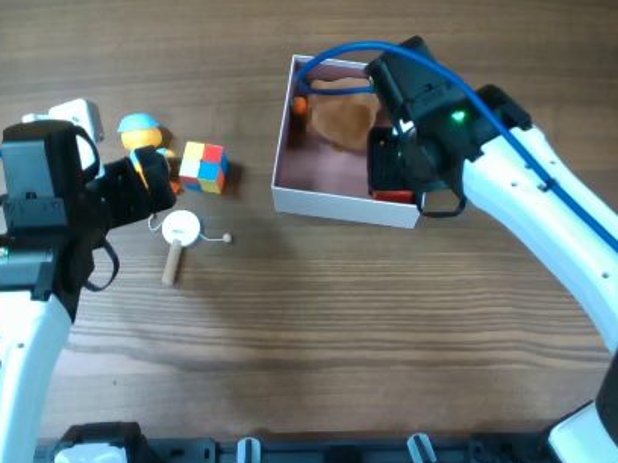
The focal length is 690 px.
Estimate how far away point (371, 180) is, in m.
0.720
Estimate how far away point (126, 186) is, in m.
0.688
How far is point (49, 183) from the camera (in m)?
0.560
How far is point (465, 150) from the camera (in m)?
0.527
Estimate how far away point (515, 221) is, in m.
0.519
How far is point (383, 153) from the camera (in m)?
0.723
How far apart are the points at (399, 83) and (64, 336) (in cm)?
34.9
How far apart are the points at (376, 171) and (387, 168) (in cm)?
1.2
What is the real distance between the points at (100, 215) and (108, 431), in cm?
22.4
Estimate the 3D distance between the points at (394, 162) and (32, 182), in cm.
34.8
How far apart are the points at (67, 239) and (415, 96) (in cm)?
31.4
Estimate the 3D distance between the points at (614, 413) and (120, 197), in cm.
48.1
